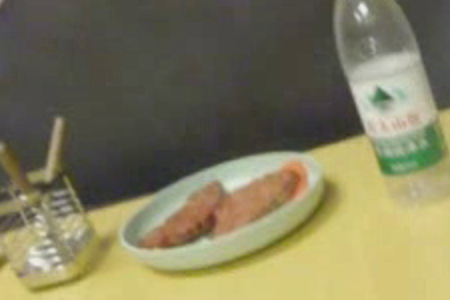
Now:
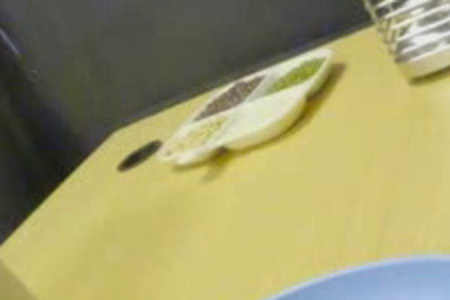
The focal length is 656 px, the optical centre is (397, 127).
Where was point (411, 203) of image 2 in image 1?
out of view
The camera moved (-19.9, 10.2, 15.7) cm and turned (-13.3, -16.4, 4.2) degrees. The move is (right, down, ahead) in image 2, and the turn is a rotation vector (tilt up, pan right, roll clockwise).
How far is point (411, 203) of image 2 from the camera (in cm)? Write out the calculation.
In image 1: out of view, so can't triangulate
Depth ≈ 33.2 cm
